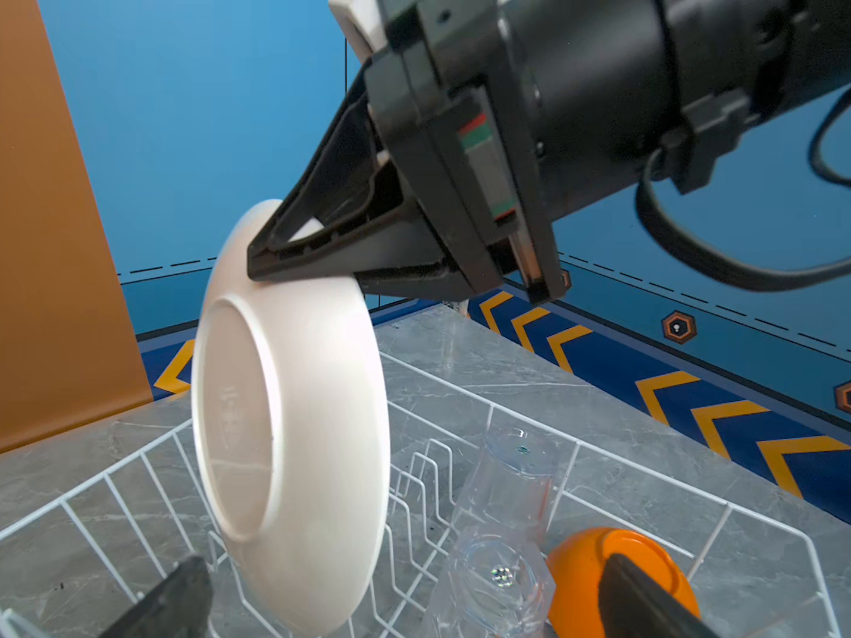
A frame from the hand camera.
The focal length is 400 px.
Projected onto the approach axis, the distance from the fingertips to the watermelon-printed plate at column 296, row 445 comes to 1.9 inches.
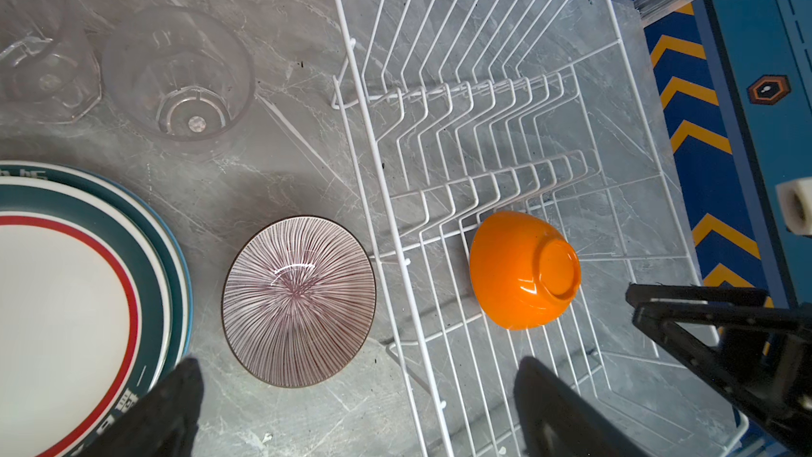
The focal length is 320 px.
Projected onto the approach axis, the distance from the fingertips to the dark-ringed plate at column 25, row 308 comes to 3.7 inches.
